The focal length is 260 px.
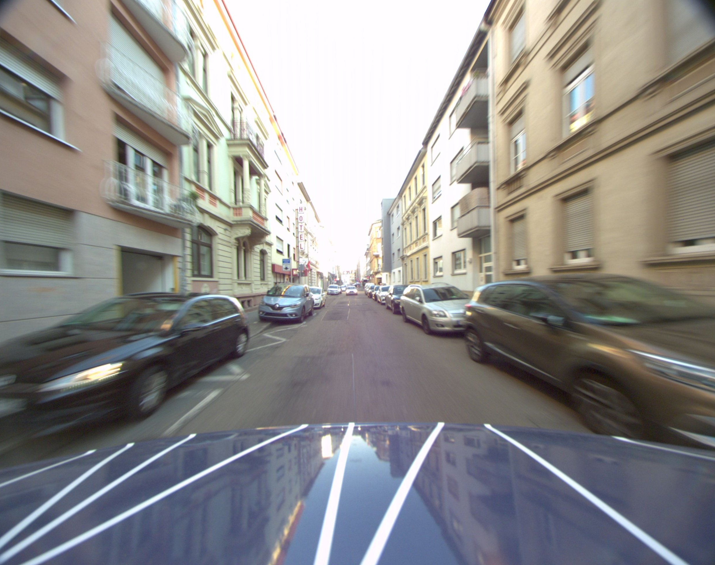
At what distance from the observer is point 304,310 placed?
11402 mm

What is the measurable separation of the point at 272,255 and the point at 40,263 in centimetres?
1438

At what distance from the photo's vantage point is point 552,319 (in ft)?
10.7

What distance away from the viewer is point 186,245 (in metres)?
9.40

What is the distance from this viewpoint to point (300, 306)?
430 inches

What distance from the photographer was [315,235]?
4231cm

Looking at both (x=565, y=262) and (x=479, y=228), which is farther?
(x=479, y=228)

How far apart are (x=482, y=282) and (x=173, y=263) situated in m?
12.9

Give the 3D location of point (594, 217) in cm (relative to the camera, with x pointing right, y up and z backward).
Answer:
(577, 158, -663)

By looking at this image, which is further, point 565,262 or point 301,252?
point 301,252

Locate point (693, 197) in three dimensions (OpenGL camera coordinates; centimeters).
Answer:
(600, 151, -492)

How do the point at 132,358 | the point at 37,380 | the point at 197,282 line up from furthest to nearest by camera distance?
the point at 197,282, the point at 132,358, the point at 37,380

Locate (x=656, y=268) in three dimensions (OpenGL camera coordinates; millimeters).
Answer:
(5752, 260, -5232)

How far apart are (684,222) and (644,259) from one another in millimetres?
839

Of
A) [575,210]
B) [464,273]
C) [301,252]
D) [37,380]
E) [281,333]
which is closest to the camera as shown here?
[37,380]

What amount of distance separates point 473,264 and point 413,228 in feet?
42.7

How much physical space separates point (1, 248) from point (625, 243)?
474 inches

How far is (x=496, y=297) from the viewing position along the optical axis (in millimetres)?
4605

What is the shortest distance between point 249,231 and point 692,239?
1415 cm

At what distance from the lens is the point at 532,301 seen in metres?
3.64

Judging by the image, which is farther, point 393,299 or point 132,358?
point 393,299

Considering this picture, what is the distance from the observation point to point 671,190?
17.1 ft

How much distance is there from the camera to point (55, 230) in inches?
209
